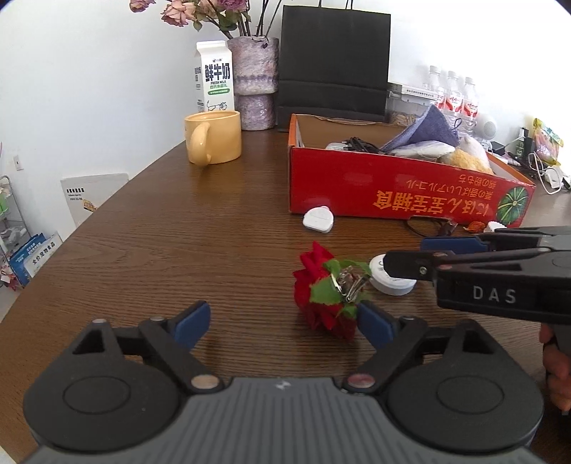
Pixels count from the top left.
distance camera the yellow mug near (214, 141)
(Unit: metres)

0.391

Give me the range from the camera to the metal clip near (351, 290). (Unit: metres)

0.144

Next: the spot at (266, 222) or the brown table near (178, 250), which is closer to the camera?

brown table near (178, 250)

depth from camera for the spot at (242, 415)
(Unit: metres)

0.047

